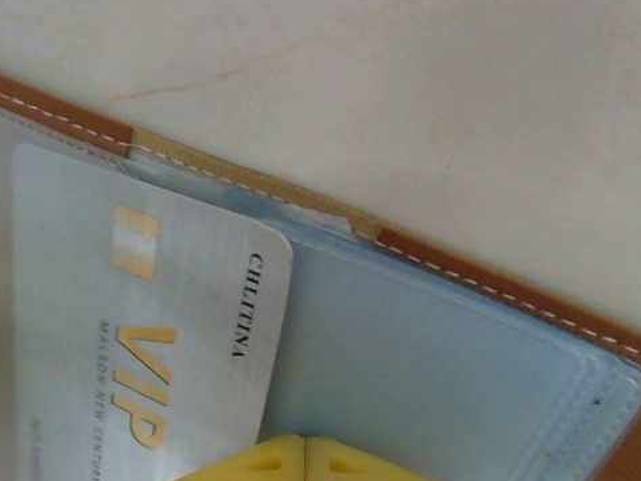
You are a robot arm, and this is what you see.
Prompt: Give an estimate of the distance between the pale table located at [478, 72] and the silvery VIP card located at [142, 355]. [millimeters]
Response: Close to 75 millimeters.

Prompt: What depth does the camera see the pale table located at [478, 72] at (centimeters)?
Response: Close to 7.6 centimeters.

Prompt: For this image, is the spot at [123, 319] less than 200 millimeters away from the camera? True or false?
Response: true

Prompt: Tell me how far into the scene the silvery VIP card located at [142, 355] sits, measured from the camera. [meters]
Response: Roughly 0.097 meters from the viewpoint.

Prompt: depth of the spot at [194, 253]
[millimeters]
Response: The spot at [194, 253] sits about 88 millimeters away.

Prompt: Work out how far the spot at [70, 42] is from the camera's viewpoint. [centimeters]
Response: 9.0 centimeters from the camera.

